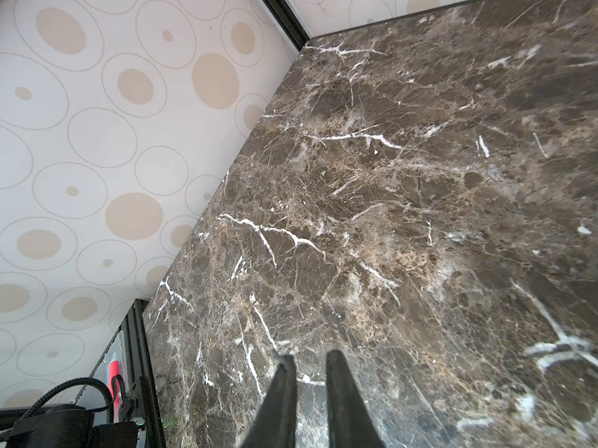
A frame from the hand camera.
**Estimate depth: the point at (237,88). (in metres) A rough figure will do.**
0.61 metres

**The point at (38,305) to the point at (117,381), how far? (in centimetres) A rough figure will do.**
22 centimetres

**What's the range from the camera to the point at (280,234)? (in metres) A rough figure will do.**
0.38 metres

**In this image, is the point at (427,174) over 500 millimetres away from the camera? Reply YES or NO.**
NO

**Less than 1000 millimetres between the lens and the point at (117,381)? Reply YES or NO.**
YES

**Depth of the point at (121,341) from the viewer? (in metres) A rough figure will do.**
0.60 metres

